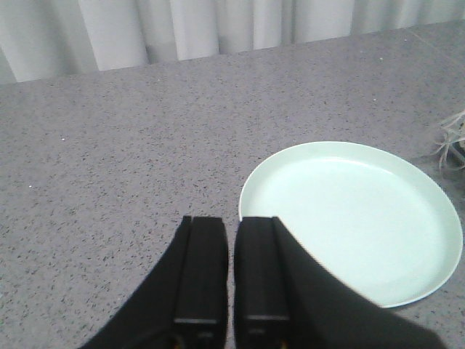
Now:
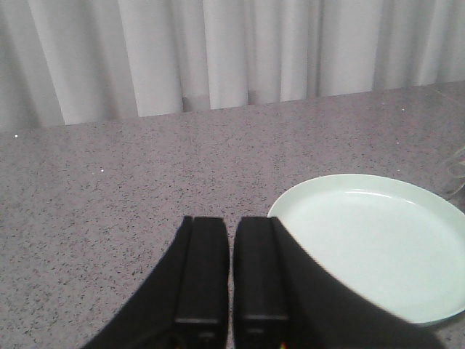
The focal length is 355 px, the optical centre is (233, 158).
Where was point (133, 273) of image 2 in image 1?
[104, 259]
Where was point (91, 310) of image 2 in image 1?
[62, 301]
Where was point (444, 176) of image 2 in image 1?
[418, 137]
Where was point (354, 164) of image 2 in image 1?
[330, 126]
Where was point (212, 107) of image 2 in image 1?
[180, 57]
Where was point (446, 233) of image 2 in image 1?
[418, 203]
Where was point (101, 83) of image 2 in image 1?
[52, 32]
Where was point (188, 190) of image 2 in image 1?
[158, 161]
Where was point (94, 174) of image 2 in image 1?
[55, 143]
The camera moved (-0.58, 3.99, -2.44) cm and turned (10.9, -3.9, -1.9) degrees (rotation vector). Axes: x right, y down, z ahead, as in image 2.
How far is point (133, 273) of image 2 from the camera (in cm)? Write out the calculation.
In image 1: (104, 259)
Lens distortion: small
Corrected for the turn = (104, 259) rotated by (-10.9, 3.9, 1.9) degrees = (118, 329)
Parallax in y = 329 − 273 = 56 px
Pixels from centre = 329 − 158 = 171 px
Depth = (focal length × move down − pixels from centre × move ahead) ÷ parallax = (355 × 3.99 − 171 × (-2.44)) ÷ 56 = (1416.45 − (-417.24)) ÷ 56 = 1833.69 ÷ 56 = 32.7 cm
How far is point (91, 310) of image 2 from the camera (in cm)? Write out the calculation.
In image 1: (62, 301)
Lens distortion: small
Corrected for the turn = (62, 301) rotated by (-10.9, 3.9, 1.9) degrees = (70, 375)
Parallax in y = 375 − 310 = 65 px
Pixels from centre = 375 − 158 = 217 px
Depth = (focal length × move down − pixels from centre × move ahead) ÷ parallax = (355 × 3.99 − 217 × (-2.44)) ÷ 65 = (1416.45 − (-529.48)) ÷ 65 = 1945.93 ÷ 65 = 29.9 cm
